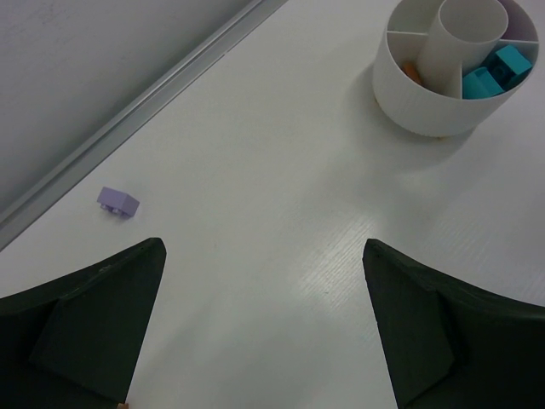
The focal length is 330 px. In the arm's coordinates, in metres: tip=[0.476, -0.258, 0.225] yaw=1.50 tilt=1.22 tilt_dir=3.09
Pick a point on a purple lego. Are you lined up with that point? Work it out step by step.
Purple lego: at (116, 202)
Going straight down, the gripper lands at: (284, 291)
Offset right in the image: about -0.180 m
Offset up in the image: about 0.093 m
Image right, in the arm's axes = (cos(yaw), sin(yaw)) = (cos(1.50), sin(1.50)) = (0.071, 0.997)
Image up, in the arm's axes = (-sin(yaw), cos(yaw)) = (-0.997, 0.071)
Move = offset right * image right + offset up * image up = -0.180 * (0.071, 0.997) + 0.093 * (-0.997, 0.071) = (-0.106, -0.173) m
New position = tip + move = (0.476, -0.258) + (-0.106, -0.173) = (0.370, -0.431) m
Length of the move = sqrt((-0.106)^2 + (-0.173)^2) = 0.203 m
Lined up (within 0.02 m)? 0.203 >= 0.02, so no
